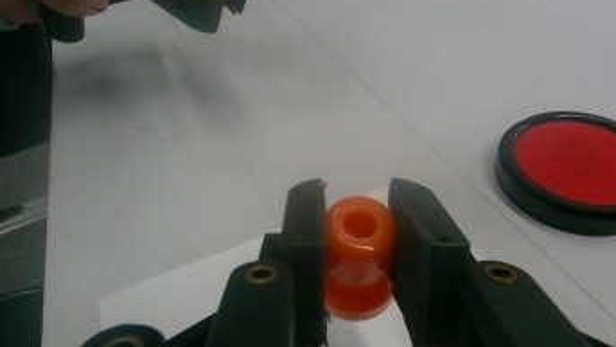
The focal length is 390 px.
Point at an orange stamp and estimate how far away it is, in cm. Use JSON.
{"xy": [358, 254], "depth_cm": 8.9}
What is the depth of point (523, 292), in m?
0.06
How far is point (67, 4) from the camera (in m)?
0.23
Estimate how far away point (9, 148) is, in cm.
121.9
